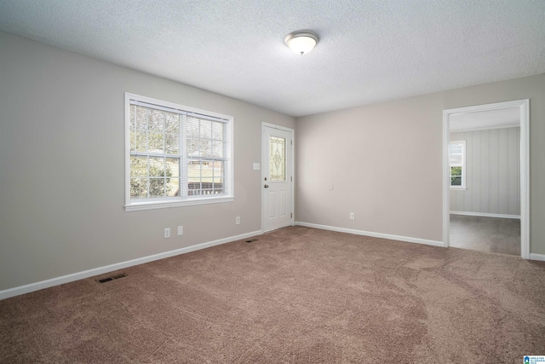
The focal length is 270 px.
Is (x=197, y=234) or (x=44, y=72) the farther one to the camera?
(x=197, y=234)

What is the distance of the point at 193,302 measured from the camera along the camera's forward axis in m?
2.45

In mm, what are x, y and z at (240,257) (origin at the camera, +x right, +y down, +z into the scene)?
(-459, 1077, 3811)

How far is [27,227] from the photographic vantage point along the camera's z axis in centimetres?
266

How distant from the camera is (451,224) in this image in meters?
6.39

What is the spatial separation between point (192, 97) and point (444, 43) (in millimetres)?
3303

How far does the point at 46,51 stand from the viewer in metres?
2.77

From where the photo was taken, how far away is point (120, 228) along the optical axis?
10.9 ft

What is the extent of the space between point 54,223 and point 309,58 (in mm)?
3355

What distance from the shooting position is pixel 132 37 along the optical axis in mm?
2656

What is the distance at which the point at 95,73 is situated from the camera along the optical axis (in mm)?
3111

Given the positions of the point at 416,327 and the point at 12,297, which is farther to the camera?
the point at 12,297

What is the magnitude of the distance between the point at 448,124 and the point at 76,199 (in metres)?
5.37

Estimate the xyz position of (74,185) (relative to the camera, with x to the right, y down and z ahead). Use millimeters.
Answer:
(-2205, 38, 2953)

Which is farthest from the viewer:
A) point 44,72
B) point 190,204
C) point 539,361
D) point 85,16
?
point 190,204

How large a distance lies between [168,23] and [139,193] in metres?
2.17

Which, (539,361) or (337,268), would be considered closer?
(539,361)

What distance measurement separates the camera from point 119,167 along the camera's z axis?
3.32 metres

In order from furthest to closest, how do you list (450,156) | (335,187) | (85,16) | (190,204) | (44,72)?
(450,156) > (335,187) > (190,204) > (44,72) > (85,16)

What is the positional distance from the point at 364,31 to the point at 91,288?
3734 millimetres

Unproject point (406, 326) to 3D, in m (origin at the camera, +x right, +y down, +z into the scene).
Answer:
(1.03, 1.11, 2.04)

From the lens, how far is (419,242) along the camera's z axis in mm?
4555

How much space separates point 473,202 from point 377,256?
5.92 m
